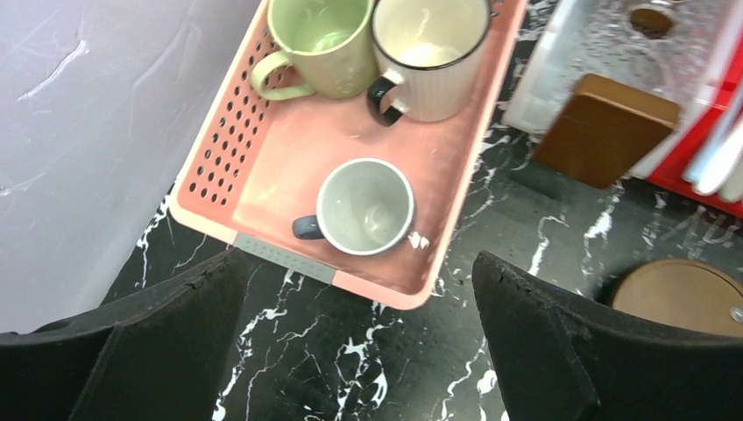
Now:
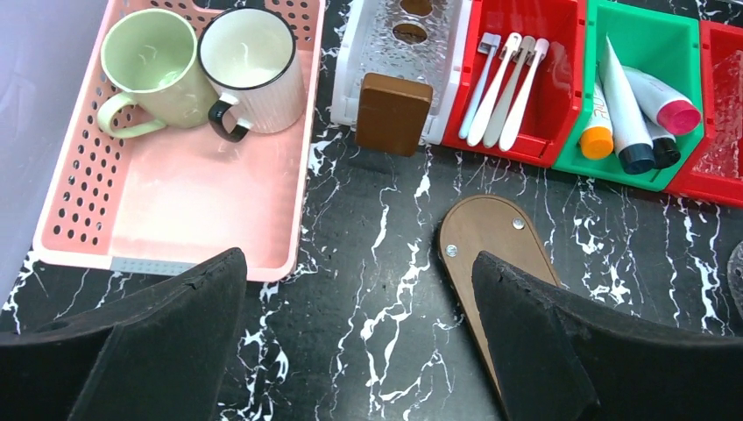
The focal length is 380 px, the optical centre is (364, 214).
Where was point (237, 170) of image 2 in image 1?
[376, 156]
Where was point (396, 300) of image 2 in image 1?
hidden
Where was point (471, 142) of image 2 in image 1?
[701, 189]
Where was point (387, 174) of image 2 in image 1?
[555, 199]
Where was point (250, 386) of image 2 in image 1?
[340, 399]
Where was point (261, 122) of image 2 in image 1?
[419, 108]
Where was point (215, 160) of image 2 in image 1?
[355, 140]
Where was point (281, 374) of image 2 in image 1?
[376, 399]
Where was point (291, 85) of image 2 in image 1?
[469, 71]
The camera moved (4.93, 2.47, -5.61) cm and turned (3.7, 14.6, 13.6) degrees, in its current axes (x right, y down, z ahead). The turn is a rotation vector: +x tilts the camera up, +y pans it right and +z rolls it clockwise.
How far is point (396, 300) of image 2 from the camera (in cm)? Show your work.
Match in image 1: hidden, so can't triangulate
Estimated depth ≈ 38.2 cm
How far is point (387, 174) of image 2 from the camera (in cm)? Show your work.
Match in image 1: (555, 199)
Lens distortion: small
Without the rotation = (555, 199) rotated by (-3.7, -14.6, -13.6) degrees = (441, 194)
Disparity in x = 441 - 387 = 54 px
Pixels from centre = 441 - 364 = 77 px
Depth = (focal length * move right - pixels from centre * move ahead) / disparity = (380 * 4.93 - 77 * (-5.61)) / 54 = (1873.4 - (-431.97)) / 54 = 2305.37 / 54 = 42.7 cm
